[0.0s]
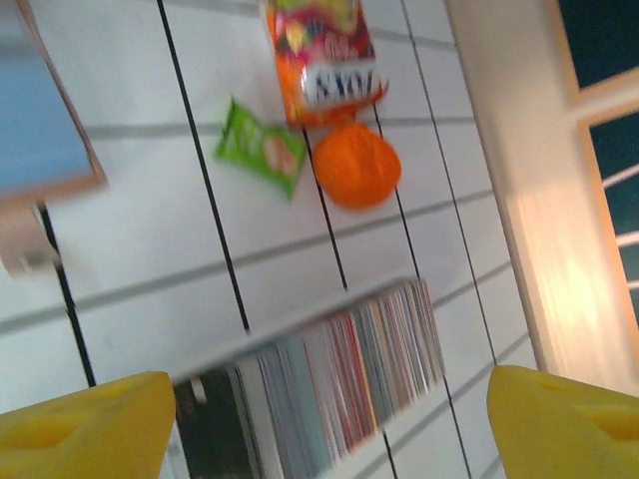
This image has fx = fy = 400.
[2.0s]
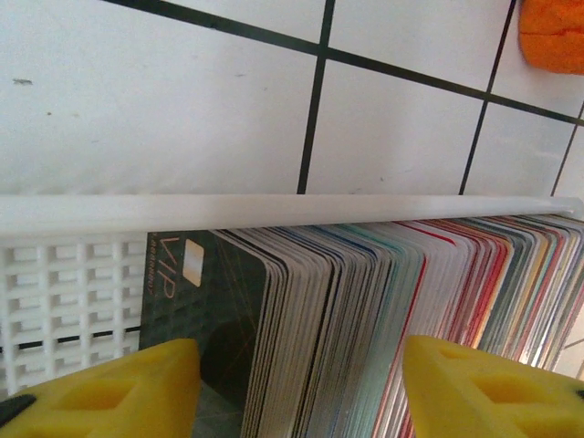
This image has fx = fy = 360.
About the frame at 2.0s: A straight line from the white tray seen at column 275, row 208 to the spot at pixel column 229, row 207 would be 1.2 cm long.
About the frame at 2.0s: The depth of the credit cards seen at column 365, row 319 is 9.4 cm.
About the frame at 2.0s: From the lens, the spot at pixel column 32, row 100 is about 9.1 cm away.
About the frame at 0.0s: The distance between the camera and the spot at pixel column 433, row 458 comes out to 38.2 cm.
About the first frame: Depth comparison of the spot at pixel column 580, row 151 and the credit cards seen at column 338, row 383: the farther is the spot at pixel column 580, row 151.
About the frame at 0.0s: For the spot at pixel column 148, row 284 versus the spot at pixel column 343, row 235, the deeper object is the spot at pixel column 343, row 235.
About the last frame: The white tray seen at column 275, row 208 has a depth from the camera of 8.8 cm.
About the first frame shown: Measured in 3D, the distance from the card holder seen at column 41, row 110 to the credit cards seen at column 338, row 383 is 23.7 cm.
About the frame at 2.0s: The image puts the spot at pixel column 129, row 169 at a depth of 10.7 cm.
